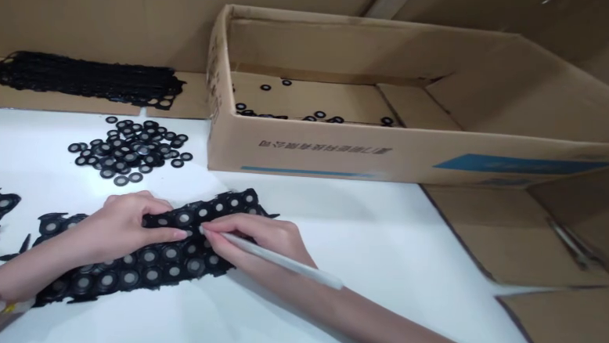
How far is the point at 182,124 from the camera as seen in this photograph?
0.353 m

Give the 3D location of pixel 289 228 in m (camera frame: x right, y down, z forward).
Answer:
(-0.014, 0.067, 0.244)

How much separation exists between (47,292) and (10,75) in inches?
17.13

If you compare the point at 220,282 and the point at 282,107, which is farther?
the point at 282,107

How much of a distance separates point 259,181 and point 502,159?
0.875 feet

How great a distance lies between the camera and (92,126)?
276 mm

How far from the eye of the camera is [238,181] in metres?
0.343

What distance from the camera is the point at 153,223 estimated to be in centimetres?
22.9

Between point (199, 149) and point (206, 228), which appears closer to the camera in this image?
point (206, 228)

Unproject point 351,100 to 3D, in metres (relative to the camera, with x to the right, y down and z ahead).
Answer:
(0.085, -0.180, 0.531)

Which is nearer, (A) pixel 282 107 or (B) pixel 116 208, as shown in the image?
(B) pixel 116 208

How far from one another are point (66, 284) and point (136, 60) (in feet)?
1.575

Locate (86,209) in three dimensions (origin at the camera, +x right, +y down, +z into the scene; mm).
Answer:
(-241, 66, 224)

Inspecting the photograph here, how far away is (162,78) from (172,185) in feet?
0.950

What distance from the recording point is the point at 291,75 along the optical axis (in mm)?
490

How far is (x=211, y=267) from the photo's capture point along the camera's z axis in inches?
10.43

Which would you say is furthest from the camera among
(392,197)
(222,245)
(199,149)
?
(392,197)

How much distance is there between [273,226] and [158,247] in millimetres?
125

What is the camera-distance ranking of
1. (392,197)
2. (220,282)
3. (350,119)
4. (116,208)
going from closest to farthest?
1. (116,208)
2. (220,282)
3. (392,197)
4. (350,119)

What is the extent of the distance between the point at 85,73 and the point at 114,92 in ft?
0.248

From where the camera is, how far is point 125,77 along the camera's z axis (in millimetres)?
342

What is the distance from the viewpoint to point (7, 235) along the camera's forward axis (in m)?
0.172

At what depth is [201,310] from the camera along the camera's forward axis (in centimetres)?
24.1
